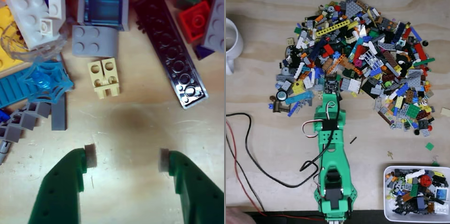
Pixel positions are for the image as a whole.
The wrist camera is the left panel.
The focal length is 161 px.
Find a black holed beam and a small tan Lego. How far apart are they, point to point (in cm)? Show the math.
Black holed beam: pixel (176, 60), depth ≈ 13.1 cm
Small tan Lego: pixel (104, 76), depth ≈ 12.7 cm
Difference in the image plane ≈ 5.9 cm
Depth difference = 13.1 − 12.7 = 0.4 cm
Distance = √(difference in the image plane² + depth difference²) = √(5.9² + 0.4²) = 5.9 cm
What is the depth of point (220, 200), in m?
0.079
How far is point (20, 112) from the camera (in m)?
0.126
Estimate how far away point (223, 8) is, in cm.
11.6
